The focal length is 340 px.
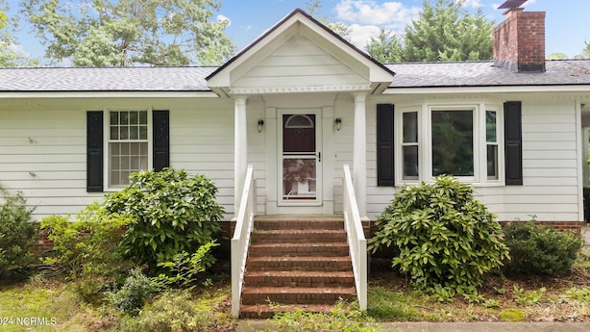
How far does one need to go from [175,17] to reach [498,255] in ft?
73.2

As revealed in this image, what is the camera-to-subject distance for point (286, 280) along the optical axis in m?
4.80

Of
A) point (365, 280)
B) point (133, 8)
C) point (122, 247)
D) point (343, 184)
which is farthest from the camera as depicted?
point (133, 8)

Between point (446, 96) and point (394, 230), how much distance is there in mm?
2726

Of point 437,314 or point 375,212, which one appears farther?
point 375,212

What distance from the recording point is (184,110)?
6681 millimetres

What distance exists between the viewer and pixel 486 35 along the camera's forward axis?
20326 millimetres

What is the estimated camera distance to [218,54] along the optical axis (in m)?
22.2

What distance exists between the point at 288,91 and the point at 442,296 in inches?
151

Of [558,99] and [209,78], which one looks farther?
[558,99]

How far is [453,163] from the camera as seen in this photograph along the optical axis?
6.34 m

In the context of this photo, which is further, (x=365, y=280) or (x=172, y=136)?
(x=172, y=136)

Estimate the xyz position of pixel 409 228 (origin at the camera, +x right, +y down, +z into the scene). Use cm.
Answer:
(173, 94, 520)

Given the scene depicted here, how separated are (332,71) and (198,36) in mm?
18963

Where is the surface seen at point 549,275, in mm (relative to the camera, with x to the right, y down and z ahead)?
(4093, 1764, 5606)

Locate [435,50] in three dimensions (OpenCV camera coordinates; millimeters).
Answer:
(8875, -7275, 21749)

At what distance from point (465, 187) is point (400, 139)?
1.53 meters

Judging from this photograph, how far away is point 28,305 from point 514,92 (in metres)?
8.44

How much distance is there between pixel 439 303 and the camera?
187 inches

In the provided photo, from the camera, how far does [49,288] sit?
5.62 m

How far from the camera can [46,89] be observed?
247 inches

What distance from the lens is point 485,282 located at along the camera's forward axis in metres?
5.49

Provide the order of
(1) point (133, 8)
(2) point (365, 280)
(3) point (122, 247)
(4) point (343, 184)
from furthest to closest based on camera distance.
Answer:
(1) point (133, 8) > (4) point (343, 184) > (3) point (122, 247) > (2) point (365, 280)
